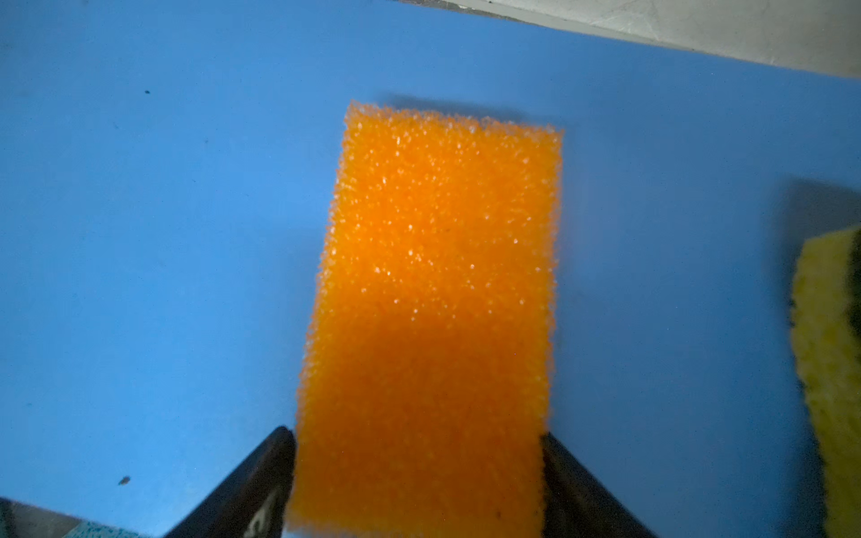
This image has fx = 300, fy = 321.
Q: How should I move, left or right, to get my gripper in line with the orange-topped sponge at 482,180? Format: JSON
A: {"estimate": "right"}
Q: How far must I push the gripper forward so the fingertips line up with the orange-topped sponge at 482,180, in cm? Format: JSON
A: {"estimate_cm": 3}
